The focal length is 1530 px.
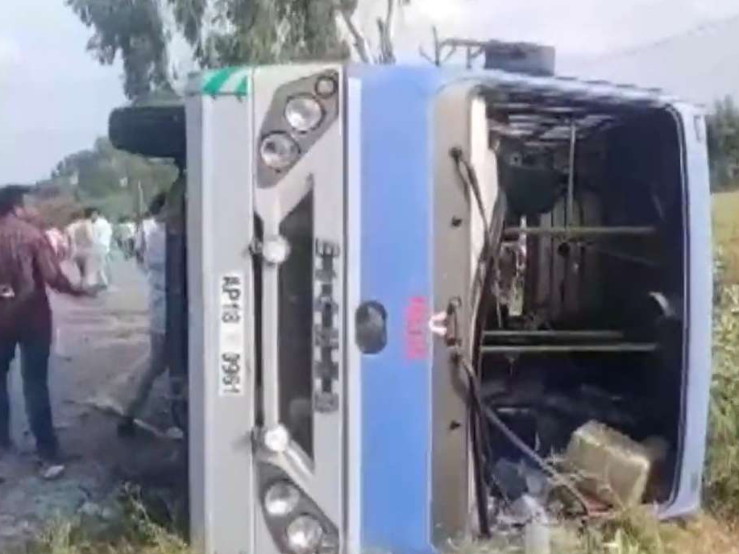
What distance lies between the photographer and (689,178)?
497 cm

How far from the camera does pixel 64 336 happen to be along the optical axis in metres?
7.35

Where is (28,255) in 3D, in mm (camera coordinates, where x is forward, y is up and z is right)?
(7222, 100, -1595)

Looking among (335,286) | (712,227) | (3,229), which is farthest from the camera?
(3,229)

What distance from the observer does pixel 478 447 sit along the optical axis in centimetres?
460

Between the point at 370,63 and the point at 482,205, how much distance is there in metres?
0.56

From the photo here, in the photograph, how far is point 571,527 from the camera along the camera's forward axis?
4776mm

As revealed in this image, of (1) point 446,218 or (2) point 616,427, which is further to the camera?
(2) point 616,427

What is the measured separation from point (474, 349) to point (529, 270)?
4.11ft

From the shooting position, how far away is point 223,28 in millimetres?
19143

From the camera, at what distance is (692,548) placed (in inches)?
196

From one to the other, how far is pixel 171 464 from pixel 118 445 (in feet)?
3.08

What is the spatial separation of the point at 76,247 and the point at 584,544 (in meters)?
4.06

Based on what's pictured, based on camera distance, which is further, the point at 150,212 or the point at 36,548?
the point at 150,212

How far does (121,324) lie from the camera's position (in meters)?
7.15

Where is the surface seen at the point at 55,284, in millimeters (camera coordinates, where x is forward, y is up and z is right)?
(7275, -36, -1482)

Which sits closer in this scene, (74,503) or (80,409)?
(74,503)

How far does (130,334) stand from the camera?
6871mm

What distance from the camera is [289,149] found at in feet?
14.5

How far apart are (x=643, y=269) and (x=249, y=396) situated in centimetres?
170

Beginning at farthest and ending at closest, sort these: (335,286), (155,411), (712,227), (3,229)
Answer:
(3,229) > (155,411) > (712,227) > (335,286)

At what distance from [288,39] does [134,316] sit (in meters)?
12.9

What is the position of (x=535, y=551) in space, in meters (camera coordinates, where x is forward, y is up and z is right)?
(4.57, -0.82, 0.50)
